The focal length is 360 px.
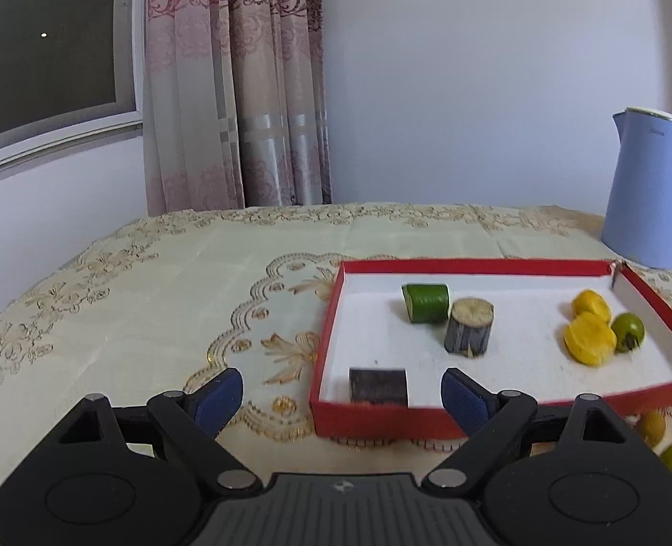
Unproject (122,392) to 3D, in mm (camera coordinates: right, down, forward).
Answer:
(-170, 93, 238)

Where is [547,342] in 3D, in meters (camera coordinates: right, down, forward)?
(0.177, 0.057, 0.261)

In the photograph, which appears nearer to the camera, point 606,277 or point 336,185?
point 606,277

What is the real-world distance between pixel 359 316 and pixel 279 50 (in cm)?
95.2

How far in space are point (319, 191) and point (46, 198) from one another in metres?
0.855

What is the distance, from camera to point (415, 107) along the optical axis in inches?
44.76

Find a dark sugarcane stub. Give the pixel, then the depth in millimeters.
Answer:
[378, 386], 195 millimeters

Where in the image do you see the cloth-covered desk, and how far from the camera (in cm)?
(154, 304), 36.2 cm

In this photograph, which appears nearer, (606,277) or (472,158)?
(606,277)

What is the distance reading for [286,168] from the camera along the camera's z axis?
40.25 inches

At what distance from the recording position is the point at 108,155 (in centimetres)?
79.4

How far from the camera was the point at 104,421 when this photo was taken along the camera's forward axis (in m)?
0.075

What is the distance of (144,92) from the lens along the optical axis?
30.96 inches

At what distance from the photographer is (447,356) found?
25.9 cm

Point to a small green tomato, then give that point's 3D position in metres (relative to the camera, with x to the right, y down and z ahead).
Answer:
(628, 330), at (0.241, 0.045, 0.221)

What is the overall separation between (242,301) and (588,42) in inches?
50.28

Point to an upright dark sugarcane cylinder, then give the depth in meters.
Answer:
[469,327], 0.243 meters

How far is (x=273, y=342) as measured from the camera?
29.3 centimetres

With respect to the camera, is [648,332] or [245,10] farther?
[245,10]

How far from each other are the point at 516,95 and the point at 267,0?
0.821m

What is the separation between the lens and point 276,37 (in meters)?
0.901
